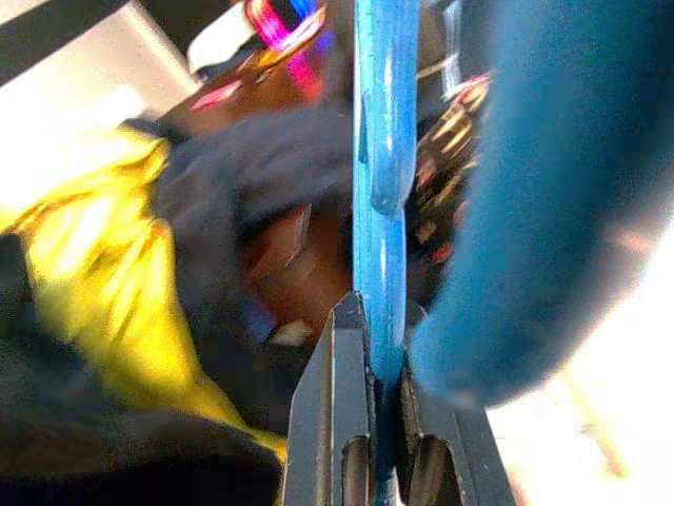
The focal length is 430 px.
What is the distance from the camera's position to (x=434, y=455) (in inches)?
2.59

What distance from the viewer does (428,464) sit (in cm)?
6.7

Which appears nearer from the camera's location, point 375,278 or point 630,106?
point 630,106

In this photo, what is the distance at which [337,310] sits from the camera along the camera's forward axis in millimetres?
90

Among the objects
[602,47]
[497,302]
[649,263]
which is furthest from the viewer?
[649,263]

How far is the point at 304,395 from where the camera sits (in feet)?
0.242

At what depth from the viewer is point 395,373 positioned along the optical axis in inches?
2.93

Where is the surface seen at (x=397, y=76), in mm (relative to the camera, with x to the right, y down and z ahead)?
(7, -23, 62)

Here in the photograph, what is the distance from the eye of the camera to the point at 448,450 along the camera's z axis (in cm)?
6.3

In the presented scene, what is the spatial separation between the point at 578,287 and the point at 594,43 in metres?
0.024

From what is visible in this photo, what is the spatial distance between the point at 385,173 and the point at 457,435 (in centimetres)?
4.1

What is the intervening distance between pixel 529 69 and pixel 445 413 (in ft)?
0.167

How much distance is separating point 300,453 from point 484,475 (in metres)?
0.027

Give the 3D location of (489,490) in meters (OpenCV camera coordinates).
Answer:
(0.020, 0.035, 0.061)

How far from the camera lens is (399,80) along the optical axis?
0.205 ft

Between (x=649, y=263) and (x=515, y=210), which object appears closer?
(x=515, y=210)

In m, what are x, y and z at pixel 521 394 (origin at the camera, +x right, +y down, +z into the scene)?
(0.027, 0.024, 0.068)

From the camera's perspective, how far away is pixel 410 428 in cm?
6.7

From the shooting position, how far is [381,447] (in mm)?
75

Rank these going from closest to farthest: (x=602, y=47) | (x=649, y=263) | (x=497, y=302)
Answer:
(x=602, y=47) < (x=497, y=302) < (x=649, y=263)

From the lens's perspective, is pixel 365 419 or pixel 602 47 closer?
pixel 602 47
